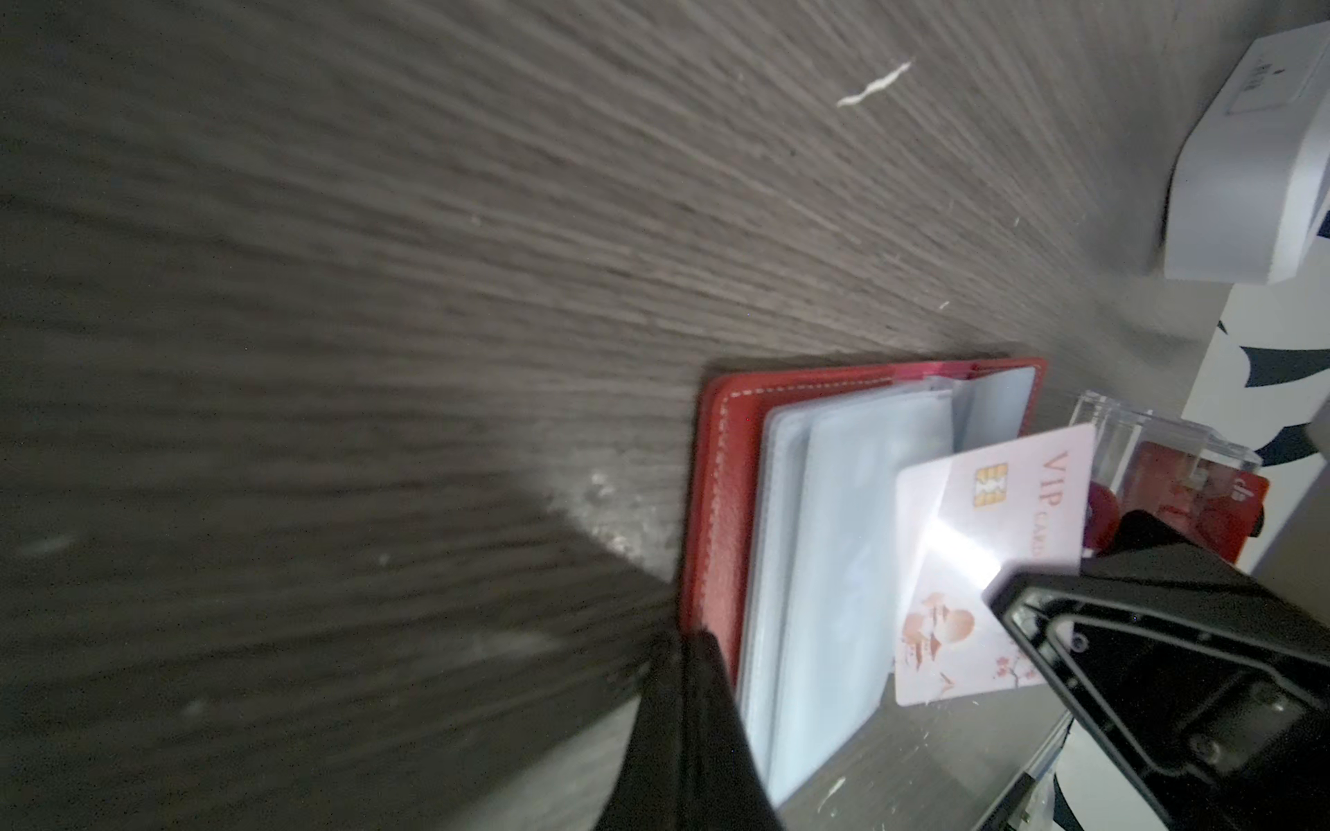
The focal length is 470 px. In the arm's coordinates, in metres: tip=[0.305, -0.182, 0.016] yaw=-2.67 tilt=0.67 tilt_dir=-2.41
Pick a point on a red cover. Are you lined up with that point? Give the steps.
Red cover: pixel (719, 504)
Going straight down, the gripper lands at: (670, 668)
Offset right in the image ≈ 0.008 m
Offset up in the image ≈ 0.035 m
Image right, in the arm's axes = (cos(yaw), sin(yaw)) = (cos(-2.67), sin(-2.67)) = (-0.891, -0.454)
Image up, in the arm's axes = (-sin(yaw), cos(yaw)) = (0.454, -0.891)
Move = offset right × image right + offset up × image up = 0.008 × (-0.891, -0.454) + 0.035 × (0.454, -0.891) = (0.009, -0.035) m
Target = tip + move = (0.305, -0.182) + (0.009, -0.035) = (0.314, -0.217) m
Length of the move = √(0.009² + (-0.035)²) = 0.036 m
Lined up (within 0.02 m)? 0.036 ≥ 0.02, so no
